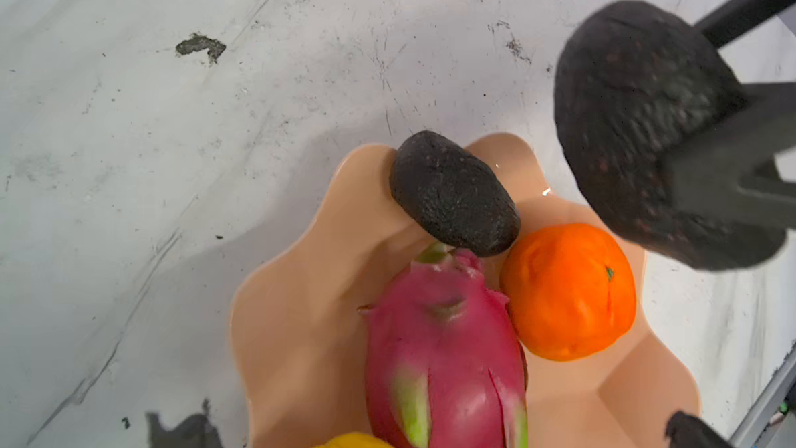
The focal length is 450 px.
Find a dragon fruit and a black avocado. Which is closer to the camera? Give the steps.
Dragon fruit: at (442, 368), depth ≈ 20.5 cm
Black avocado: at (636, 124), depth ≈ 11.7 cm
Comparison: 11.7 < 20.5
Closer: black avocado
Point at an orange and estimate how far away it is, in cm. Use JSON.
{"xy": [571, 291], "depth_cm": 23.2}
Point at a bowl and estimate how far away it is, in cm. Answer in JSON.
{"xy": [303, 319], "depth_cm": 24.7}
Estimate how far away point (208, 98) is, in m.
0.314
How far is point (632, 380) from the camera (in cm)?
27.4
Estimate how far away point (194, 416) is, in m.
0.248
